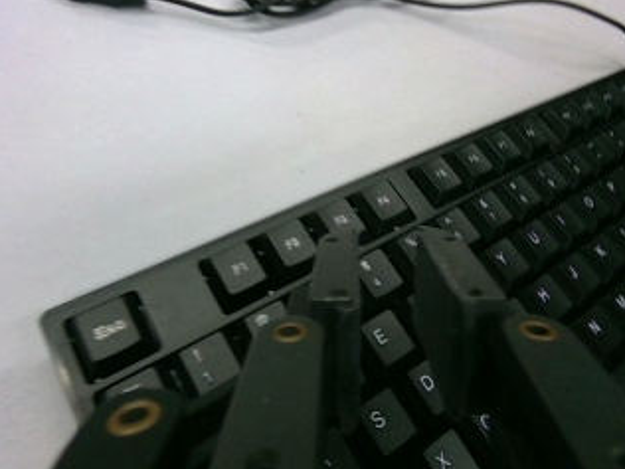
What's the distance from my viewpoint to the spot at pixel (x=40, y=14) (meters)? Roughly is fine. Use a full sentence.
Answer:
From the viewpoint of this photo, the spot at pixel (x=40, y=14) is 0.21 m away.
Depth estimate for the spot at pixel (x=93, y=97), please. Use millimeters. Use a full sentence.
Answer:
The spot at pixel (x=93, y=97) is at a depth of 188 mm.
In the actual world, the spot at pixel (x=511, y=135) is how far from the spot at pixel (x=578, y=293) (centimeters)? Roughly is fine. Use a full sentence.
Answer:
Measured in 3D, the distance from the spot at pixel (x=511, y=135) to the spot at pixel (x=578, y=293) is 8 cm.
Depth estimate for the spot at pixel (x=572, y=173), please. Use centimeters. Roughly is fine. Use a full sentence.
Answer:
Along the camera's viewing axis, the spot at pixel (x=572, y=173) is 18 cm out.
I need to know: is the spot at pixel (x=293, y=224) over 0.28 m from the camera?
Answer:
no
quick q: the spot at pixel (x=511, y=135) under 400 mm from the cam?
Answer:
yes
